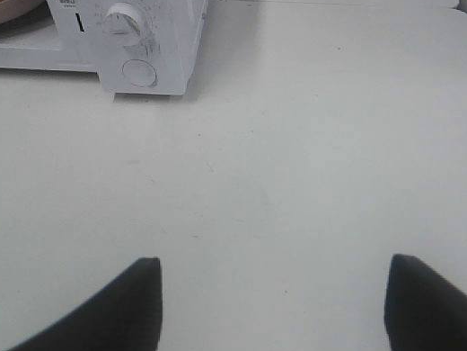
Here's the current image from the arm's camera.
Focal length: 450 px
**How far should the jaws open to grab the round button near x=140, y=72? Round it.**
4 centimeters

